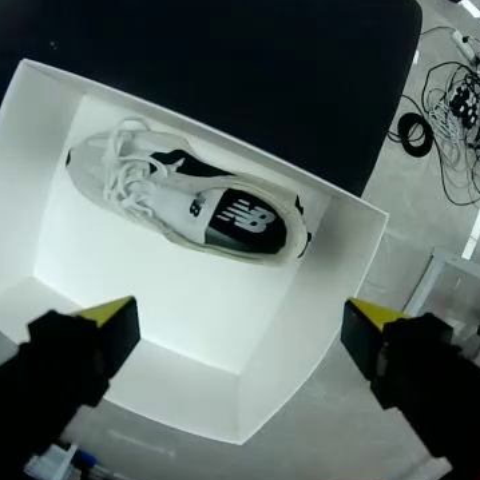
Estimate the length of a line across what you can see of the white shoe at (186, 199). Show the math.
Real span: about 8.4 cm
Edges: (168, 238), (205, 163)
Span in pixels = sqrt((205 - 168)^2 + (238 - 163)^2) = 84 px
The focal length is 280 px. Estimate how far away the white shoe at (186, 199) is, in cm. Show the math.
Depth = focal length * real span / span in pixels = 280 * 8.4 / 84 = 28.0 cm
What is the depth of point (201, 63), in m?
0.33
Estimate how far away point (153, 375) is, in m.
0.31
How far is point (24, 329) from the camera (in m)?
0.26
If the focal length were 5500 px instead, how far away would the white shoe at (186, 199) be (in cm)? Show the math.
Depth = focal length * real span / span in pixels = 5500 * 8.4 / 84 = 550.0 cm
